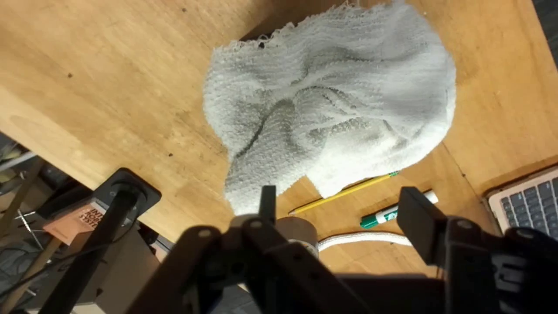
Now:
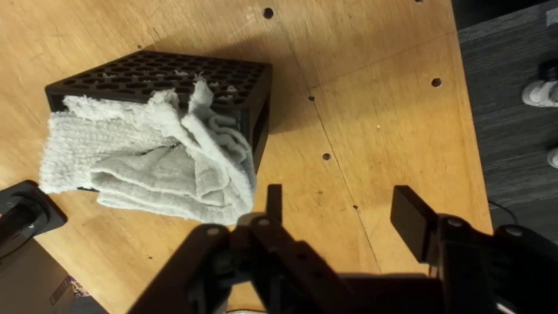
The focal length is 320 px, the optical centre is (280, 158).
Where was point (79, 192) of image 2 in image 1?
[165, 166]
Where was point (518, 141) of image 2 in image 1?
out of view
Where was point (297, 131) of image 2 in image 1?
hidden
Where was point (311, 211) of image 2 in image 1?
hidden
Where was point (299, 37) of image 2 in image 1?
out of view
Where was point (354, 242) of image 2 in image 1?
hidden
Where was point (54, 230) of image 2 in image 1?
[152, 207]
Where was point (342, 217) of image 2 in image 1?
hidden
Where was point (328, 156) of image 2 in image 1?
hidden
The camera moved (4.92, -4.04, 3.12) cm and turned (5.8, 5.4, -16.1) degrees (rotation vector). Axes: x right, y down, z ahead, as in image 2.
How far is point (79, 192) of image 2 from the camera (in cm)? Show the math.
Match in image 1: (165, 166)
Lens distortion: small
With the camera's turn undone = (165, 166) rotated by (-5.8, -5.4, 16.1) degrees = (127, 161)
Shift in x = 127 - 79 = 48 px
Pixels from centre = 127 - 280 = -153 px
Depth = (focal length × move right - pixels from centre × move ahead) / shift = (320 × 4.92 - (-153) × 3.12) / 48 = (1574.4 - (-477.36)) / 48 = 2051.76 / 48 = 42.7 cm
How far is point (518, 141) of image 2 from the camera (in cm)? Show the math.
Match in image 1: out of view, so can't triangulate
Estimated depth ≈ 123.5 cm
